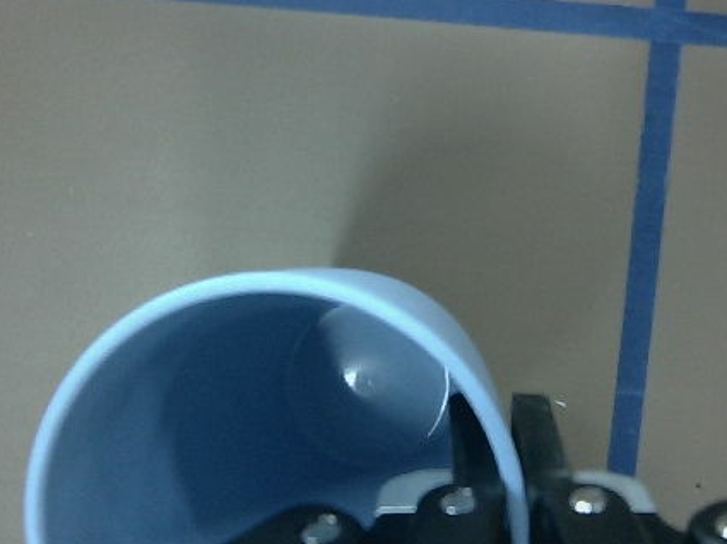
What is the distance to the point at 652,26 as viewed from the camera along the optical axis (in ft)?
0.769

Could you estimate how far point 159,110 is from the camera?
0.257 meters

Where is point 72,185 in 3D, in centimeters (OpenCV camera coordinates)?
(-9.2, -2.8, 26.5)

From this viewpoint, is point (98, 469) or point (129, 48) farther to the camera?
point (129, 48)

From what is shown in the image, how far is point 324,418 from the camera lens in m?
0.248

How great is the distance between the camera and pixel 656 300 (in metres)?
0.248

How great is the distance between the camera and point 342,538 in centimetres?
10.9

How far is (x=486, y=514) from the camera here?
111 millimetres

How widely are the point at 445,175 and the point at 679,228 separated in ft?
0.248

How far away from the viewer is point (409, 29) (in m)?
0.244

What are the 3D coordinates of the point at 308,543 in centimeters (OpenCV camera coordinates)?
(-0.7, 3.5, 10.6)

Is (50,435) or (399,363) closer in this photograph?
(50,435)

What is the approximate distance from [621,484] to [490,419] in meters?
0.022

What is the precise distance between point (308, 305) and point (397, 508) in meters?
0.130

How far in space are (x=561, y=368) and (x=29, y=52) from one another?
195 mm

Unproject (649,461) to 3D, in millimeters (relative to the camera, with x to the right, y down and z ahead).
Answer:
(94, 62, 257)

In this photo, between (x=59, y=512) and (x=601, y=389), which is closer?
(x=59, y=512)

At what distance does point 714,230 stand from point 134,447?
179 millimetres

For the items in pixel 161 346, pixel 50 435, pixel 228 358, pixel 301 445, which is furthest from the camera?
pixel 301 445

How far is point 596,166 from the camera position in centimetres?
24.3

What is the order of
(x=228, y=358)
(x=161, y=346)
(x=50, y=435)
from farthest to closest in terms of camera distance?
(x=228, y=358)
(x=161, y=346)
(x=50, y=435)

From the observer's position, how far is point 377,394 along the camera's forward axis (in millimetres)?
246

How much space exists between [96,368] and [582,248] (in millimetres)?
155
